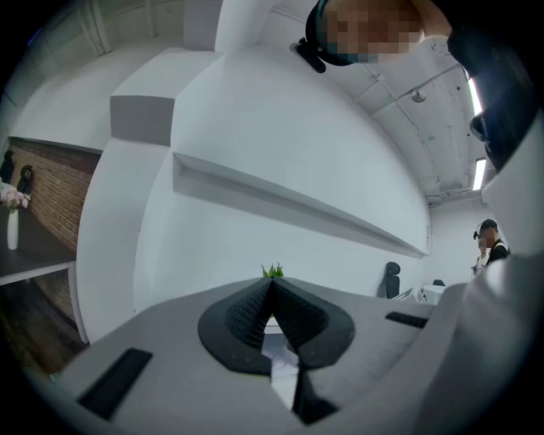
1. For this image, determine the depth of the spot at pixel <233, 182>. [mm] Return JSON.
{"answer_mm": 699}
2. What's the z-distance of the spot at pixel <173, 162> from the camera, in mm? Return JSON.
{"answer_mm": 497}
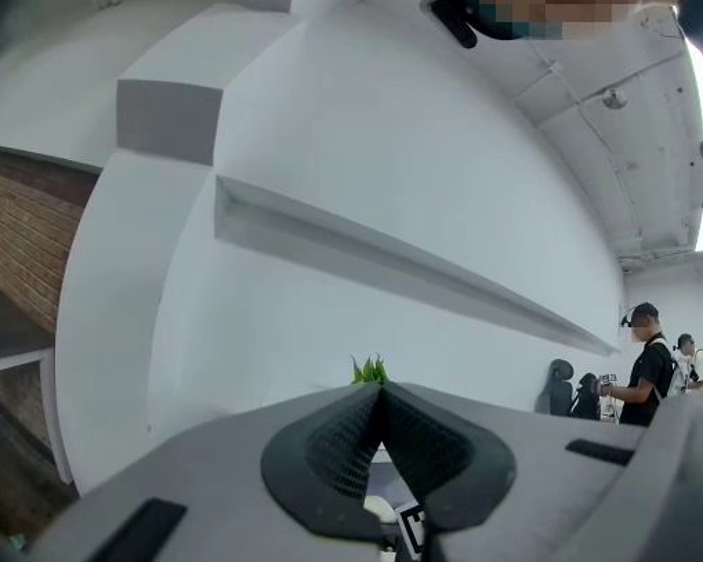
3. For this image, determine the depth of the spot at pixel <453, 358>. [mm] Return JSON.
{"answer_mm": 842}
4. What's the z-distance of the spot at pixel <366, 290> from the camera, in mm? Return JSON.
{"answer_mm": 770}
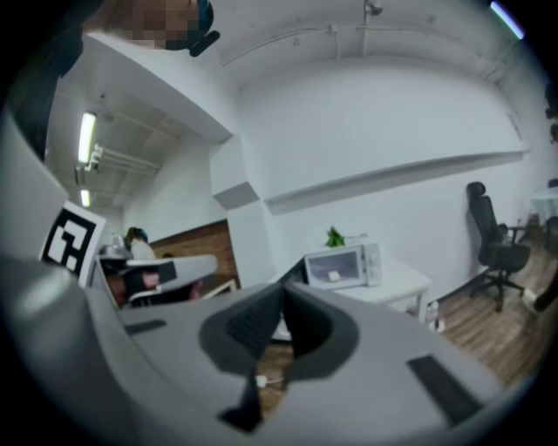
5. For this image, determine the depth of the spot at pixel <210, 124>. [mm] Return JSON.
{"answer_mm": 890}
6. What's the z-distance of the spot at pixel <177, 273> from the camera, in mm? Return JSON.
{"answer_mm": 103}
